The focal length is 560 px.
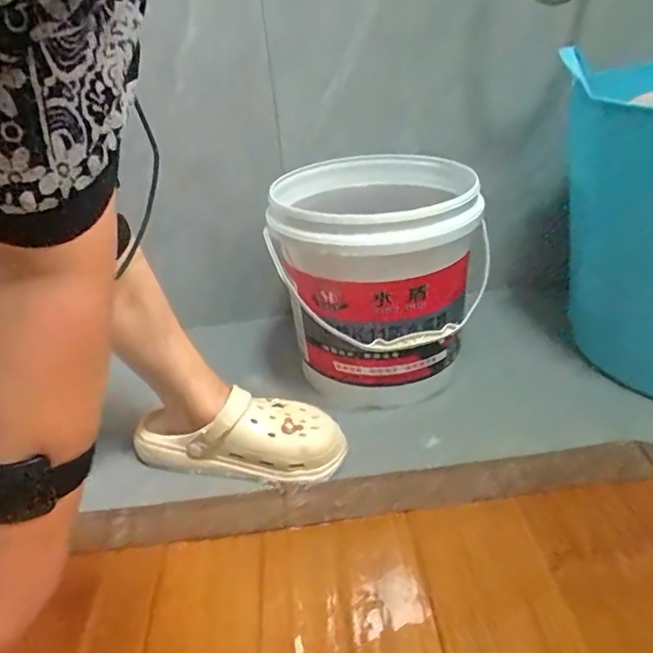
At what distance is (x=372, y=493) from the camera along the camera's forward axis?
1.937ft

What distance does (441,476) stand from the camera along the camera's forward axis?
598 mm

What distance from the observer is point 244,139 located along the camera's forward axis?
807mm

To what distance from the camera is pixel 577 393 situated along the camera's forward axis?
0.810 m

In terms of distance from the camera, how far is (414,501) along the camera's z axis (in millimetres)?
575

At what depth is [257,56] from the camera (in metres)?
0.744

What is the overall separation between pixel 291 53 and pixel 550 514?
0.642 m

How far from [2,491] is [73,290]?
0.404 ft

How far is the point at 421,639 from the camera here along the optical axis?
0.461m

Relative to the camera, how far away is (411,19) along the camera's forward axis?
0.712 m

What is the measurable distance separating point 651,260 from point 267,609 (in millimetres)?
537

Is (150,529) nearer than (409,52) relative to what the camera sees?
Yes

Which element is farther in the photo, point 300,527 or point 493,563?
point 300,527

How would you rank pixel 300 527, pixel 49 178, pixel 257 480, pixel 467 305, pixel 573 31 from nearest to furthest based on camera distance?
pixel 49 178, pixel 300 527, pixel 257 480, pixel 467 305, pixel 573 31

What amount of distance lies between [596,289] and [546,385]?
0.562ft

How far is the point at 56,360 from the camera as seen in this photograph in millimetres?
274

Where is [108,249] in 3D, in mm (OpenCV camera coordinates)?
(-112, -39, 288)

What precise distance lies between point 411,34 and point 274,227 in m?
0.320

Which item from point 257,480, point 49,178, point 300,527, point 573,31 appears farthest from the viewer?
point 573,31

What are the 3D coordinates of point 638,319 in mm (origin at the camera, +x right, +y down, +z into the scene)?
(391, -9, 691)

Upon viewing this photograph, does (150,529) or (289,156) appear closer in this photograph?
(150,529)

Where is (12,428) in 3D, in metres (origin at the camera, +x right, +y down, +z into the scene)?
(-0.160, 0.052, 0.288)

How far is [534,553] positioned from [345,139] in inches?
23.41
